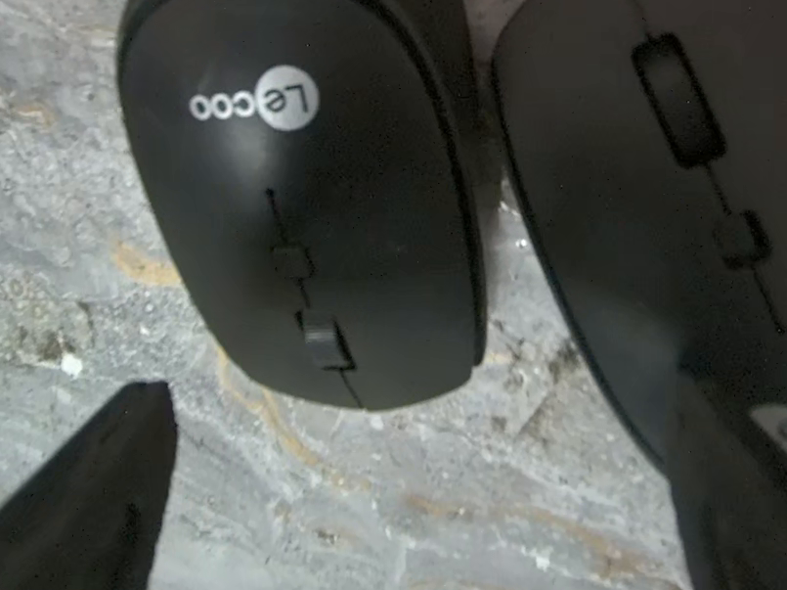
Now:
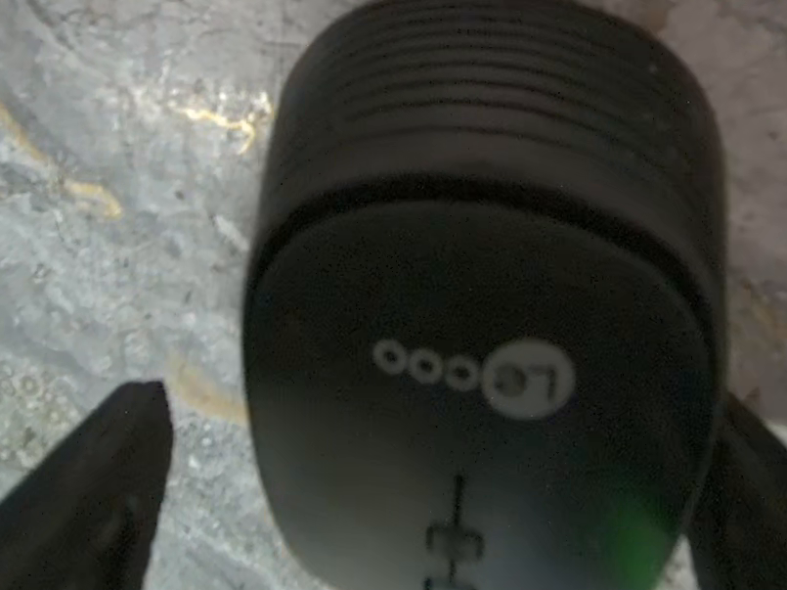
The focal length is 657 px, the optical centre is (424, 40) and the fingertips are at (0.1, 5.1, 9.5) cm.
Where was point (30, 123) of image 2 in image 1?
out of view
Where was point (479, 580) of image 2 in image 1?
[329, 303]
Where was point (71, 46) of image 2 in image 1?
out of view
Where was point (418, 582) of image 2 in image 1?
[292, 317]
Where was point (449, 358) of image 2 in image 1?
[234, 95]
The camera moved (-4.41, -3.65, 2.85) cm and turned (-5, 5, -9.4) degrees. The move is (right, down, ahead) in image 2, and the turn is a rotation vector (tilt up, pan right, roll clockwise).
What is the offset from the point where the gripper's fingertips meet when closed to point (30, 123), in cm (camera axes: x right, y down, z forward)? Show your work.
Match in image 1: out of view, so can't triangulate
Depth by eye ≈ 10.6 cm
Right of the camera = (x - centre x) · depth / focal length = (30 - 424) · 10.6 / 657 = -6.4 cm
Down from the camera = (y - centre y) · depth / focal length = (123 - 40) · 10.6 / 657 = 1.3 cm
From the fingertips = (right, down, depth) - fingertips = (-6.4, 1.3, 10.6) - (0.1, 5.1, 9.5) = (-6.5, -3.8, 1.1) cm
If I closed now, would that point be between the fingertips? no
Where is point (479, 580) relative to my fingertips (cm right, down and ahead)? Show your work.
Match in image 1: (329, 303)
Lens distortion: small
Corrected for the turn = (329, 303) rotated by (5, -5, 9.4) degrees = (237, 220)
Parallax in y = 220 - 580 = -360 px
Pixels from centre = 220 - 40 = 180 px
Depth = (focal length · move down - pixels from centre · move ahead) / parallax = (657 · (-3.65) - 180 · 2.85) / (-360) = (-2398.05 - 513) / (-360) = -2911.05 / (-360) = 8.1 cm
Right of the camera ≈ 0.7 cm
Down from the camera ≈ 6.2 cm
From the fingertips = (right, down, depth) - fingertips = (0.7, 6.2, 8.1) - (0.1, 5.1, 9.5) = (0.6, 1.1, -1.4) cm
If I closed now, would that point be between the fingertips? yes
